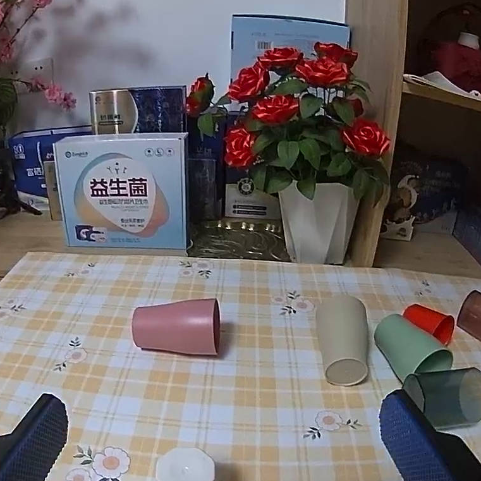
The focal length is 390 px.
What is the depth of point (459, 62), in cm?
63.9
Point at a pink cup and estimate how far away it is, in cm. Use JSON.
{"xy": [186, 326], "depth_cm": 46.1}
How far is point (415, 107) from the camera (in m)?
0.837
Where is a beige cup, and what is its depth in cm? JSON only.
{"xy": [341, 317], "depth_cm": 47.1}
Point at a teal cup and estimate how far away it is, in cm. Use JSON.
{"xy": [411, 349], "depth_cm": 42.3}
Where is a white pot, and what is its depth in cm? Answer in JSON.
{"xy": [316, 226], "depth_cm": 68.9}
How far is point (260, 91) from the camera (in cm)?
55.0
